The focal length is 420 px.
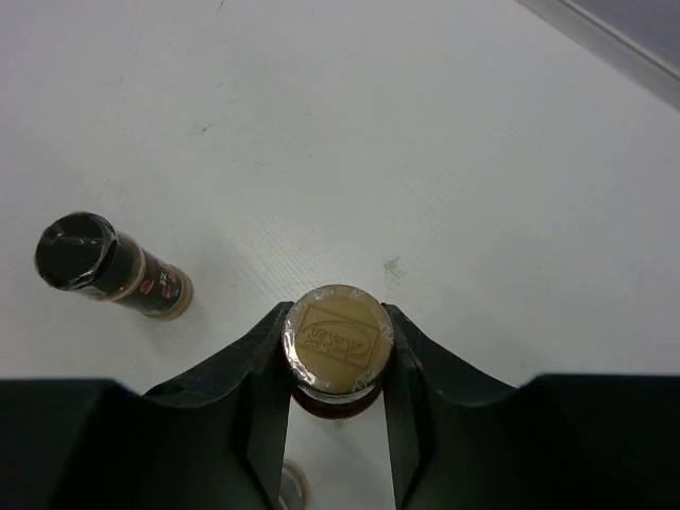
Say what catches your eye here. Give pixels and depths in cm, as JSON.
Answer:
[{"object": "yellow-labelled bottle", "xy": [341, 338], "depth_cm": 9.4}]

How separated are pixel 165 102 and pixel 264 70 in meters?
0.088

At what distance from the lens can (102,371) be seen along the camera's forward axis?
0.288 m

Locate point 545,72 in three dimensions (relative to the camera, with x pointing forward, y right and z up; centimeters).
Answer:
(34.4, 17.4, 15.0)

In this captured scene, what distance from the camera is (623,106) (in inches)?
13.03

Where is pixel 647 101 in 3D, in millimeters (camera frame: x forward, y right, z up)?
(332, 250, 122)

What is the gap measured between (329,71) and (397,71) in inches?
2.25

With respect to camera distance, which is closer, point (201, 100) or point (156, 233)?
point (156, 233)

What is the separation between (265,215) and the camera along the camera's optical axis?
0.317 meters

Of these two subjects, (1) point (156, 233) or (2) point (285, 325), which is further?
(1) point (156, 233)

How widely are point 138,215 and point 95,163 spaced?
64 mm

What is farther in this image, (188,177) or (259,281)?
(188,177)

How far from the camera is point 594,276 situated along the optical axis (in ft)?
0.958

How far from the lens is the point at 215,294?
30.0cm

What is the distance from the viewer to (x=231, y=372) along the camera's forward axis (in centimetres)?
8.4

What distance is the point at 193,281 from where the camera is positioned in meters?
0.304

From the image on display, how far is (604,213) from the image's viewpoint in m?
0.306

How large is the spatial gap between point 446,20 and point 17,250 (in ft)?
1.311
